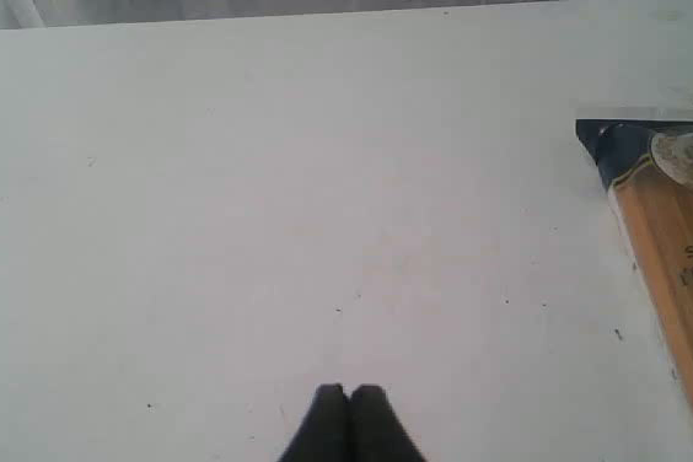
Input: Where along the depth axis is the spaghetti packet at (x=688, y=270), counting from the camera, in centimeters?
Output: 29.9 cm
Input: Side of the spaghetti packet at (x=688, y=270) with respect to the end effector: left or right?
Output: Right
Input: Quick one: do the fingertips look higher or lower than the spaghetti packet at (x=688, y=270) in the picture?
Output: Lower
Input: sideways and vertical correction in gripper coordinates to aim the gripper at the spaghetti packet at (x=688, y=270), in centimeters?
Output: Right 16.9 cm; down 3.4 cm
